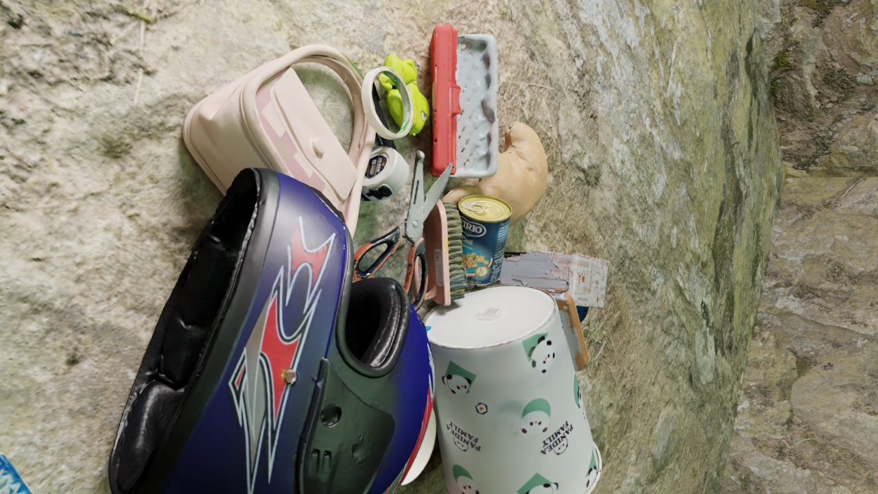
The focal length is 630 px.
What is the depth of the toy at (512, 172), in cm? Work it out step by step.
Endpoints: (527, 125), (454, 204)
Physical size ≈ 16.7 cm
Size in the image = √((527 − 454)² + (204 − 125)²) = 108 px
Depth = focal length × physical size ÷ size in the image = 630 × 16.7 ÷ 108 = 97.4 cm
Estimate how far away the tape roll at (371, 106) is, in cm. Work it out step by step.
Endpoints: (378, 67), (395, 139)
Physical size ≈ 9.0 cm
Size in the image = √((395 − 378)² + (139 − 67)²) = 74 px
Depth = focal length × physical size ÷ size in the image = 630 × 9.0 ÷ 74 = 76.6 cm
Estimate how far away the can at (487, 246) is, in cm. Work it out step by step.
Endpoints: (481, 195), (490, 284)
Physical size ≈ 12.9 cm
Size in the image = √((490 − 481)² + (284 − 195)²) = 89 px
Depth = focal length × physical size ÷ size in the image = 630 × 12.9 ÷ 89 = 91.3 cm
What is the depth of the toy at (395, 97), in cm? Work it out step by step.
Endpoints: (389, 54), (416, 135)
Physical size ≈ 11.0 cm
Size in the image = √((416 − 389)² + (135 − 54)²) = 85 px
Depth = focal length × physical size ÷ size in the image = 630 × 11.0 ÷ 85 = 81.5 cm
